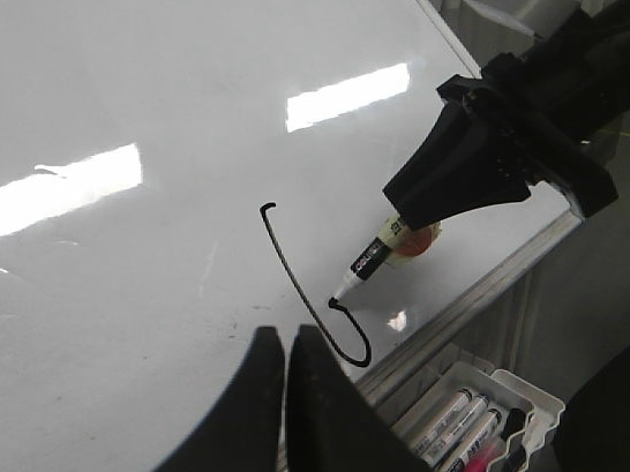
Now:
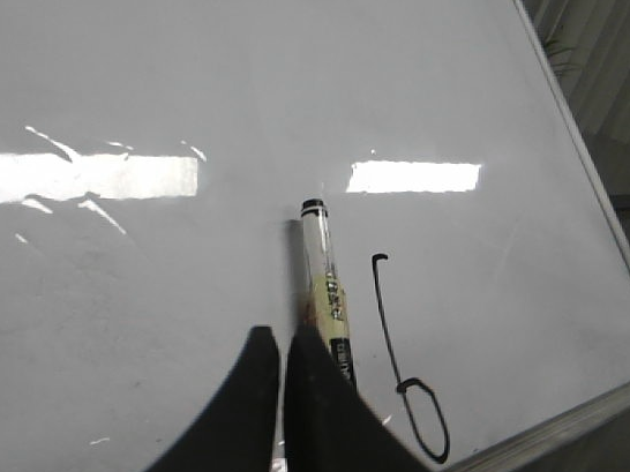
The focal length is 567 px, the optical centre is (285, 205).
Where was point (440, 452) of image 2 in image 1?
[362, 358]
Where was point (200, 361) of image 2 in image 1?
[114, 359]
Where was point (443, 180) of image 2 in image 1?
[315, 114]
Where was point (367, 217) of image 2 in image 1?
[246, 174]
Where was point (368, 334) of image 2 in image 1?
[273, 279]
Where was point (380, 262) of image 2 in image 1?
[269, 211]
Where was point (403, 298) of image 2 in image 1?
[298, 236]
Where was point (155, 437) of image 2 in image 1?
[90, 437]
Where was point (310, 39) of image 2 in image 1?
[145, 21]
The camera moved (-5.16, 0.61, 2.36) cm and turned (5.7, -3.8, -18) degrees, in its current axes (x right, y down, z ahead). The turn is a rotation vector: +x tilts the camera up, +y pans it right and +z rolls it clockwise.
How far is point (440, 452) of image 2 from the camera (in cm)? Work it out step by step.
Same point in image 1: (362, 358)
Lens distortion: small
Without the rotation = (362, 358) rotated by (-5.7, 3.8, 18) degrees = (341, 444)
Shift in x = 341 - 440 = -99 px
Pixels from centre = 341 - 285 = 56 px
Depth = (focal length * move right - pixels from centre * move ahead) / shift = (567 * (-5.16) - 56 * 2.36) / (-99) = (-2925.72 - 132.16) / (-99) = -3057.88 / (-99) = 30.9 cm
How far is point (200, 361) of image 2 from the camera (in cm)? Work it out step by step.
Same point in image 1: (114, 359)
Lens distortion: small
Without the rotation = (114, 359) rotated by (-5.7, 3.8, 18) degrees = (102, 361)
Shift in x = 102 - 200 = -98 px
Pixels from centre = 102 - 285 = -183 px
Depth = (focal length * move right - pixels from centre * move ahead) / shift = (567 * (-5.16) - (-183) * 2.36) / (-98) = (-2925.72 - (-431.88)) / (-98) = -2493.84 / (-98) = 25.4 cm
